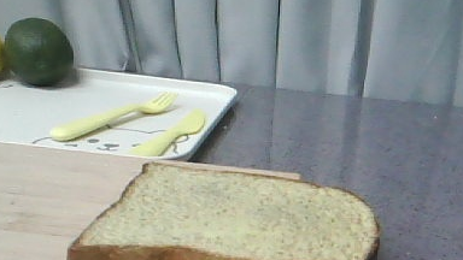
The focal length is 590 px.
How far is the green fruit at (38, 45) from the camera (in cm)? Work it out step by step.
Actual size ≈ 6.9 cm
Endpoints: (38, 18), (38, 84)
Size in the image = 84 - 18 = 66 px
Distance = focal length × actual size / size in the image = 590 × 6.9 / 66 = 61.7 cm
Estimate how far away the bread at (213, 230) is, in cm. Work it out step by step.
Actual size ≈ 14.0 cm
Endpoints: (95, 219), (377, 246)
Size in the image = √((377 - 95)² + (246 - 219)²) = 283 px
Distance = focal length × actual size / size in the image = 590 × 14.0 / 283 = 29.2 cm
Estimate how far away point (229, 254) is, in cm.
27.2
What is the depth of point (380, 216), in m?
0.42
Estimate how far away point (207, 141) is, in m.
0.53
